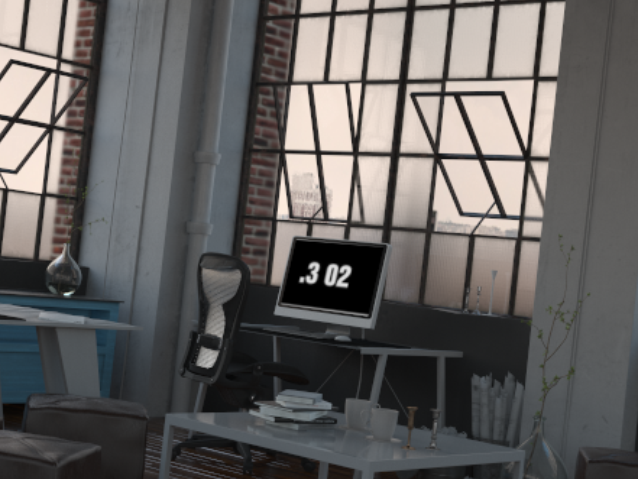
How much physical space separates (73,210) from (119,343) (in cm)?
100

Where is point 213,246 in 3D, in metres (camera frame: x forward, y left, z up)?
(8.48, 0.70, -0.05)

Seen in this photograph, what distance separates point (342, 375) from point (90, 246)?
79.6 inches

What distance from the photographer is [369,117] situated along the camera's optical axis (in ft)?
26.3

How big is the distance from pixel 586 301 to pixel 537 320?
30cm

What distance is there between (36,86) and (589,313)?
3.73 m

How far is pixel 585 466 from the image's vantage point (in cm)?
538

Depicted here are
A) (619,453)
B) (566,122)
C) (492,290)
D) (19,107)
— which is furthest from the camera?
(19,107)

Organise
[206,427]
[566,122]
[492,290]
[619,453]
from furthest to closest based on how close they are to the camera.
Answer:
[492,290]
[566,122]
[619,453]
[206,427]

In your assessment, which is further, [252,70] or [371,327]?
[252,70]

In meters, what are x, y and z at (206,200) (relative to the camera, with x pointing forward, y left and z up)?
(8.21, 0.73, 0.25)

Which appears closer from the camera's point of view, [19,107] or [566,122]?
[566,122]

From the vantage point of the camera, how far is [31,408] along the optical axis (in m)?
4.83

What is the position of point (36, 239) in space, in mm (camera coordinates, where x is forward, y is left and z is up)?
(8404, 1867, 0)

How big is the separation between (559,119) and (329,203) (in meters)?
1.96

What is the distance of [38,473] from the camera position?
3834mm

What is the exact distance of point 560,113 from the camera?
22.4 ft

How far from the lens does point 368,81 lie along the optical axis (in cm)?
804

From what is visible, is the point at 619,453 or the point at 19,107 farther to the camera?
the point at 19,107

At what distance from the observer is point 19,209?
8.28 m

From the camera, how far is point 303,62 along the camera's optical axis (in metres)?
8.41

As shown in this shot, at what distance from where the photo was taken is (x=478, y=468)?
6.86 m

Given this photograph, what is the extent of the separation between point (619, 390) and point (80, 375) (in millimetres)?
2670
